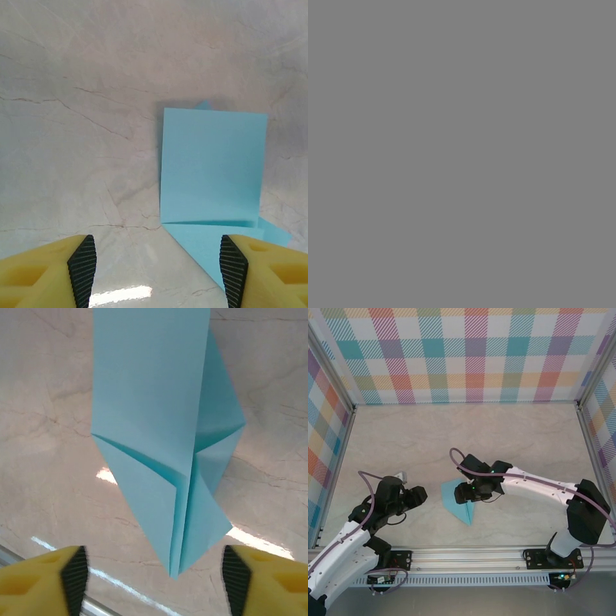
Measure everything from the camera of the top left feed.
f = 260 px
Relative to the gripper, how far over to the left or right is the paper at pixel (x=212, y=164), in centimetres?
My estimate is 5.0 centimetres to the right.
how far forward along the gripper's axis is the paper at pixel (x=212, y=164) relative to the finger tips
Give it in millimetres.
About 131 millimetres, forward only.
